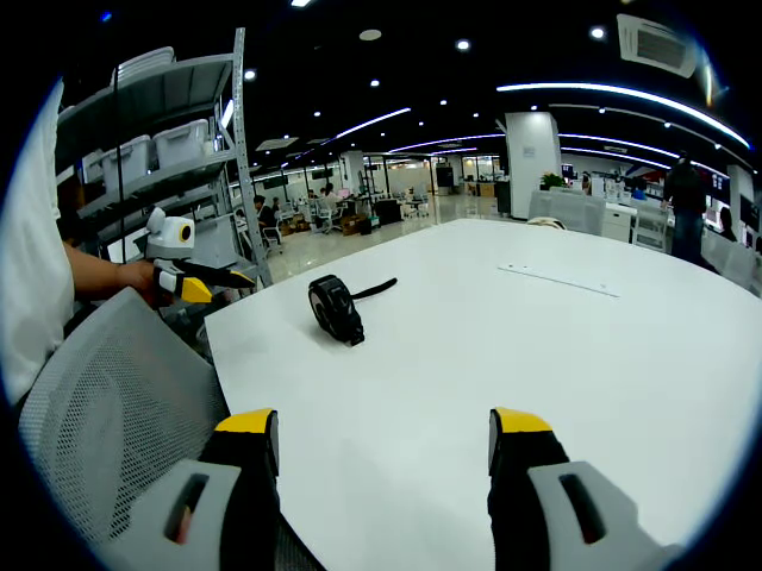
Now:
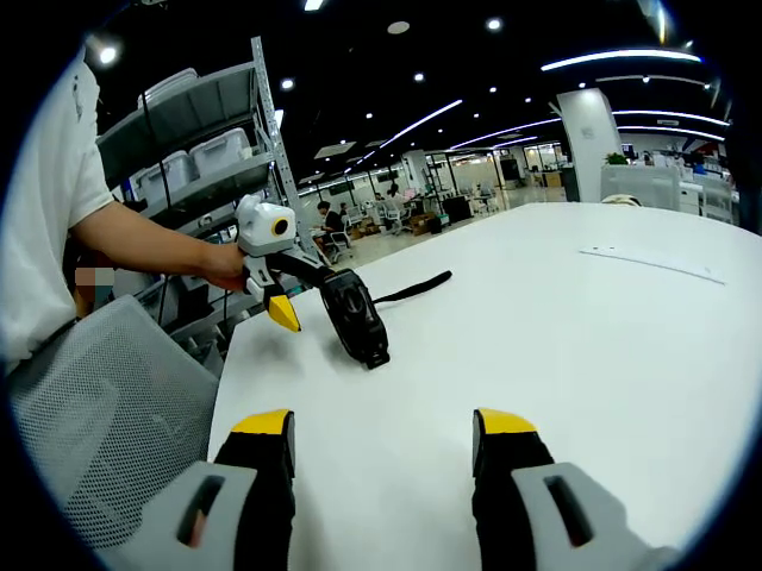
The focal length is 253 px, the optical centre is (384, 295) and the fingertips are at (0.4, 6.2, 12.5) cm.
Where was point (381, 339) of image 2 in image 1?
[358, 326]
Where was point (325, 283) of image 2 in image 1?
[318, 285]
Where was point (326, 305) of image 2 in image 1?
[316, 300]
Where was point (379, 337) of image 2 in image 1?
[356, 324]
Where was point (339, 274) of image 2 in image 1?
[329, 279]
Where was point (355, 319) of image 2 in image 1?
[341, 311]
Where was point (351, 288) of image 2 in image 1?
[340, 290]
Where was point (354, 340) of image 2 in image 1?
[339, 326]
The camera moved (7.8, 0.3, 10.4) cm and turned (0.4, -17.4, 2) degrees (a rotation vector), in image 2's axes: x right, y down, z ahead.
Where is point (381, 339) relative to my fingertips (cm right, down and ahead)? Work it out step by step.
In image 1: (358, 326)
Lens distortion: small
Without the rotation = (358, 326) rotated by (-0.4, 17.4, -2) degrees = (437, 328)
Disparity in x = 437 − 381 = 56 px
Pixels from centre = 437 − 384 = 53 px
Depth = (focal length × move right − pixels from centre × move ahead) / disparity = (253 × 7.8 − 53 × 10.4) / 56 = (1973.4 − 551.2) / 56 = 1422.2 / 56 = 25.4 cm
Right of the camera = (x − centre x) × depth / focal length = (381 − 384) × 25.4 / 253 = -0.3 cm
Down from the camera = (y − centre y) × depth / focal length = (339 − 295) × 25.4 / 253 = 4.4 cm
From the fingertips = (right, down, depth) − fingertips = (-0.3, 4.4, 25.4) − (0.4, 6.2, 12.5) = (-0.7, -1.8, 12.9) cm
Would the fingertips close on that exact spot? no
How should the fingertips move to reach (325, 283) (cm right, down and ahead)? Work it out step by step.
In image 1: (318, 285)
Lens distortion: small
Without the rotation = (318, 285) rotated by (-0.4, 17.4, -2) degrees = (396, 288)
Disparity in x = 396 − 325 = 71 px
Pixels from centre = 396 − 384 = 12 px
Depth = (focal length × move right − pixels from centre × move ahead) / disparity = (253 × 7.8 − 12 × 10.4) / 71 = (1973.4 − 124.8) / 71 = 1848.6 / 71 = 26.0 cm
Right of the camera ≈ -6.2 cm
Down from the camera ≈ -1.2 cm
From the fingertips = (right, down, depth) − fingertips = (-6.2, -1.2, 26.0) − (0.4, 6.2, 12.5) = (-6.6, -7.4, 13.5) cm
Would the fingertips close on that exact spot? no
